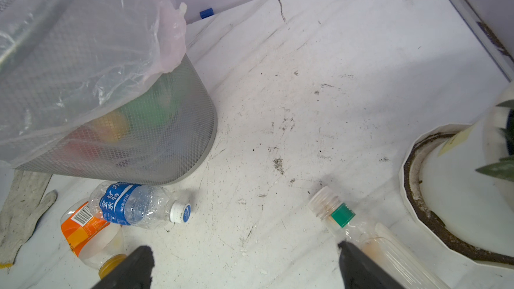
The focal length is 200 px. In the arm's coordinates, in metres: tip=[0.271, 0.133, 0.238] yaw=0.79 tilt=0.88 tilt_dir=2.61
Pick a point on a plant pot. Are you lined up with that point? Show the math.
Plant pot: at (466, 204)
Spot straight below the gripper: (285, 233)
Error right in the picture ≈ 0.185 m
Error up in the picture ≈ 0.027 m
Picture right, in the arm's axes = (cos(yaw), sin(yaw)) = (cos(0.79), sin(0.79)) = (0.704, 0.710)
Picture up, in the arm's axes = (-sin(yaw), cos(yaw)) = (-0.710, 0.704)
Move = error right × picture right + error up × picture up = 0.185 × (0.704, 0.710) + 0.027 × (-0.710, 0.704) = (0.111, 0.150) m
Target = tip + move = (0.271, 0.133) + (0.111, 0.150) = (0.382, 0.283) m
Distance to move = √(0.111² + 0.150²) = 0.187 m
Lined up (within 0.02 m)? 0.187 ≥ 0.02, so no
